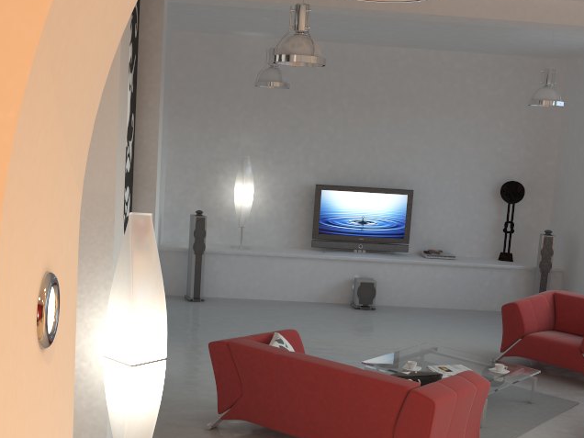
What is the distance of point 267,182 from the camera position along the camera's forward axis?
1137 cm

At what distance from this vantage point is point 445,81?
11437mm

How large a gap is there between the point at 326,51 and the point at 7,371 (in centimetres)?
1066

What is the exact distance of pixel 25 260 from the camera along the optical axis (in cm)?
96

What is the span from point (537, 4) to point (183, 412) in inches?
179

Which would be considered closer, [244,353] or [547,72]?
[244,353]

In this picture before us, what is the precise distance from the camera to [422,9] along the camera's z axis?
7018mm

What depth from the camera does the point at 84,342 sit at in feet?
14.0

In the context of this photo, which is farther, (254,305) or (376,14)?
(254,305)

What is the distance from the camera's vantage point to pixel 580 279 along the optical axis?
35.0 ft

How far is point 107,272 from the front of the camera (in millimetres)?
4231

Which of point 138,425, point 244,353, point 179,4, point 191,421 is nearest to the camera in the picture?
point 138,425

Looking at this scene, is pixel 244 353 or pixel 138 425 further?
pixel 244 353

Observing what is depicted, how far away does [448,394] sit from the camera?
16.5 feet

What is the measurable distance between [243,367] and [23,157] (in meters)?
4.93

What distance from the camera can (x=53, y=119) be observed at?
0.99 meters

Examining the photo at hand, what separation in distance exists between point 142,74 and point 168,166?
4.40 metres

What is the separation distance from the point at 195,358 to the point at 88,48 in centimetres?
702

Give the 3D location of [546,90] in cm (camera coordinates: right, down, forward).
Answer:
(275, -138, 892)

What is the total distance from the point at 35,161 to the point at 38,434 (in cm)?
38

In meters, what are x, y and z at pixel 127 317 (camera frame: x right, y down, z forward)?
(-0.80, 0.48, 3.91)

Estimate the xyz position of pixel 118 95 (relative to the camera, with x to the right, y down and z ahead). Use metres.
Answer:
(-0.88, -0.63, 4.14)

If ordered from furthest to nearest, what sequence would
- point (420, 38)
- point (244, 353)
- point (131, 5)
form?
point (420, 38) > point (244, 353) > point (131, 5)
